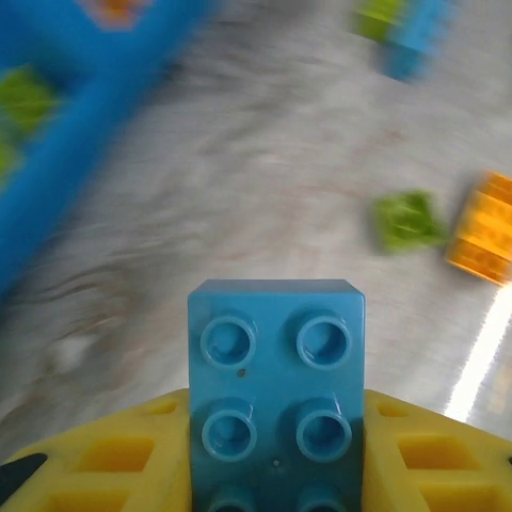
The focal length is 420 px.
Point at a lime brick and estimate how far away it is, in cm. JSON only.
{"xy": [409, 221], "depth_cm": 24.0}
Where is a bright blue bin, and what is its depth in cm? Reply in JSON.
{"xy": [42, 192], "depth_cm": 22.0}
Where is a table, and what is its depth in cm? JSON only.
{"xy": [275, 160], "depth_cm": 27.1}
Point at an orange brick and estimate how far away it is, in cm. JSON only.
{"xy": [494, 226], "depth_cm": 23.8}
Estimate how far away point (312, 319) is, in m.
0.070
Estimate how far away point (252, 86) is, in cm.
28.5
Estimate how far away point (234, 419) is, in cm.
7.3
